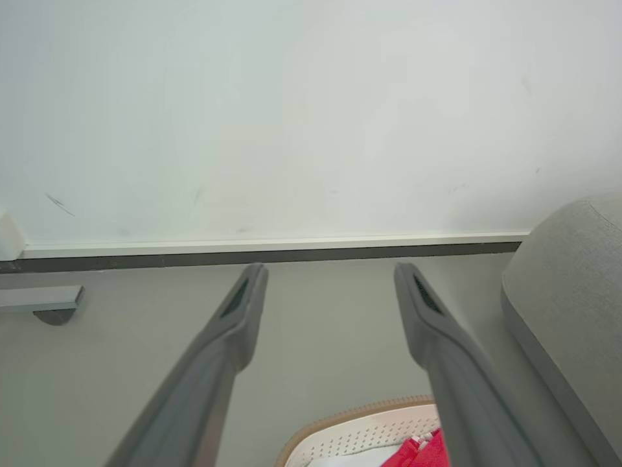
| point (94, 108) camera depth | 21.0 in. |
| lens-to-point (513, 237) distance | 33.1 in. |
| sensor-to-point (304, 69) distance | 21.2 in. |
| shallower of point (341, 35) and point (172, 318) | Point (341, 35). |
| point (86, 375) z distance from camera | 21.4 in. |
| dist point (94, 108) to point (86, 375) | 18.0 in. |
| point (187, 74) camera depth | 20.5 in. |
